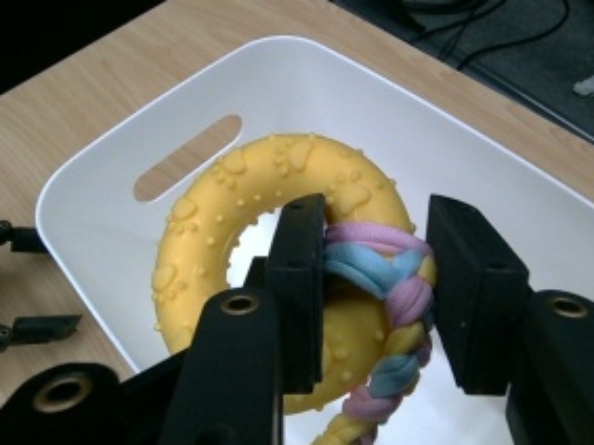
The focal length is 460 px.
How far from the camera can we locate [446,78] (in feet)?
1.460

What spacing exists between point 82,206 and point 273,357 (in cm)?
22.5

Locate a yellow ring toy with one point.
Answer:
(242, 213)

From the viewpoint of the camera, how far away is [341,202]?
9.9cm

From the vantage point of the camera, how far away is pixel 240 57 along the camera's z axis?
0.272 meters

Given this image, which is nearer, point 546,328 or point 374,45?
point 546,328

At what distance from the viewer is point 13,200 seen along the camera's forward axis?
0.431m

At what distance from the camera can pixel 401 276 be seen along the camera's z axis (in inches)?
3.51

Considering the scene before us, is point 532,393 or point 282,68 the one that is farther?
point 282,68

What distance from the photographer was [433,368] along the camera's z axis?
0.994 feet

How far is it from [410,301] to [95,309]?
0.150 m

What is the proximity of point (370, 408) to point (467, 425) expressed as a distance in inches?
9.05

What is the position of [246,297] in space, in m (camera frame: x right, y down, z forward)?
(-0.008, 0.012, 0.074)

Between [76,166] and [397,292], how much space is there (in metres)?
0.205

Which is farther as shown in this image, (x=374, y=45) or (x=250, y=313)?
(x=374, y=45)

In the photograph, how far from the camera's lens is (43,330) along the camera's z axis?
12.80 inches

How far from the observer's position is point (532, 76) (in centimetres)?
125.7

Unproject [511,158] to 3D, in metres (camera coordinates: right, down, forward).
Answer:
(0.104, -0.031, 0.213)
